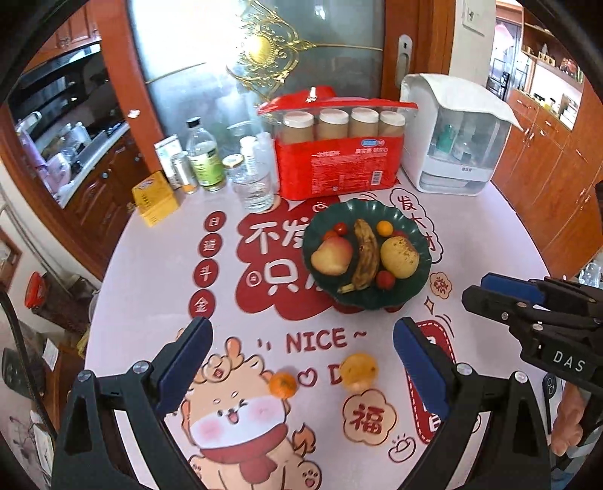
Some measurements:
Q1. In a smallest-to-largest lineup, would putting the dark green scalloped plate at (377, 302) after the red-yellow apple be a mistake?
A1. no

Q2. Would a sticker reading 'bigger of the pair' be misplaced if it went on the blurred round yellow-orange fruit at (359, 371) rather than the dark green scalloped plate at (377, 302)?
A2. yes

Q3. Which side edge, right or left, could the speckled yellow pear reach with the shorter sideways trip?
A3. right

